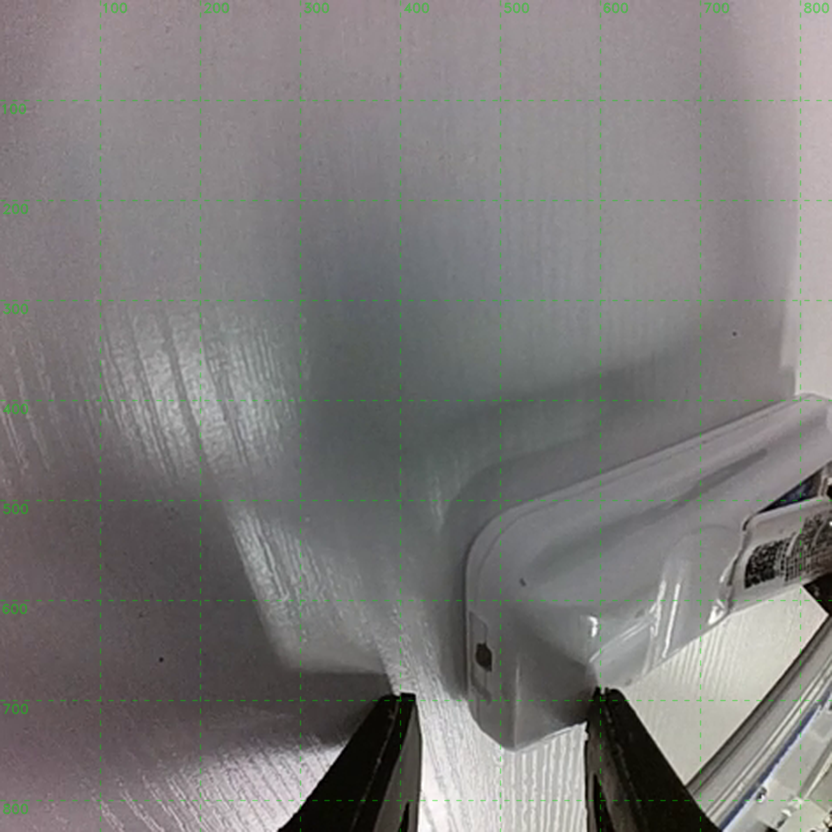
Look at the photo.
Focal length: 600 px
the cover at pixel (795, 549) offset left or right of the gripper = Right: 7 cm.
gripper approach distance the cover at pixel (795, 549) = 4 cm.
